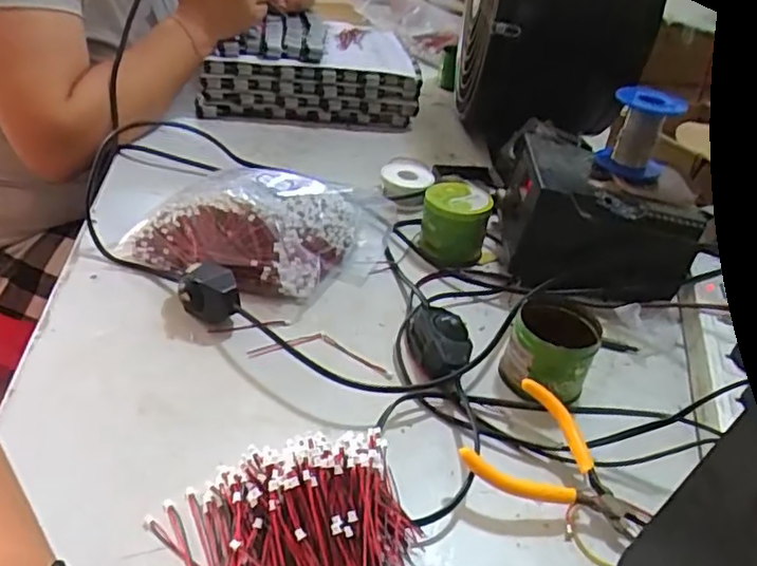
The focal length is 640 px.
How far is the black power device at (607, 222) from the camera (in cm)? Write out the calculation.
Endpoints: (499, 213), (704, 214)
Physical size ≈ 17.4 cm
Size in pixels = sqrt((704 - 499)^2 + (214 - 213)^2) = 205 px
Distance = focal length * physical size / size in pixels = 640 * 17.4 / 205 = 54.3 cm
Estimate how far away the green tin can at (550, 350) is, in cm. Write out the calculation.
Endpoints: (566, 300), (525, 399)
Physical size ≈ 7.3 cm
Size in pixels = sqrt((566 - 525)^2 + (399 - 300)^2) = 107 px
Distance = focal length * physical size / size in pixels = 640 * 7.3 / 107 = 43.7 cm
